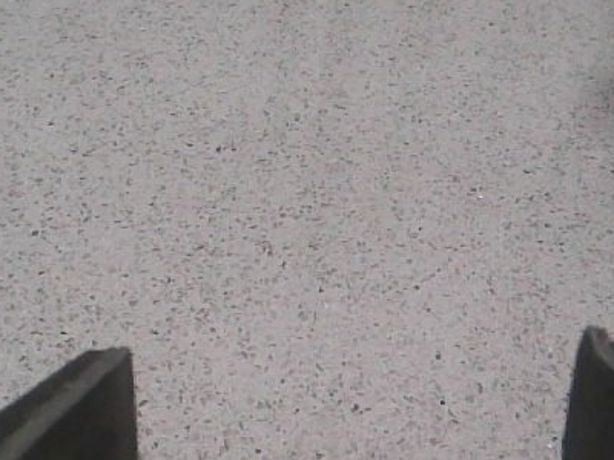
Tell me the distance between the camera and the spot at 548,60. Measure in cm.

42.2

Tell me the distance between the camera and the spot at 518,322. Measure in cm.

31.1

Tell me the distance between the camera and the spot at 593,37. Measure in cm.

43.9

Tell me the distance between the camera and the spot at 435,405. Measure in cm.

28.5

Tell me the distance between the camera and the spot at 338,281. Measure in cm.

31.8

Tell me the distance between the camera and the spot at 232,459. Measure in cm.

26.8

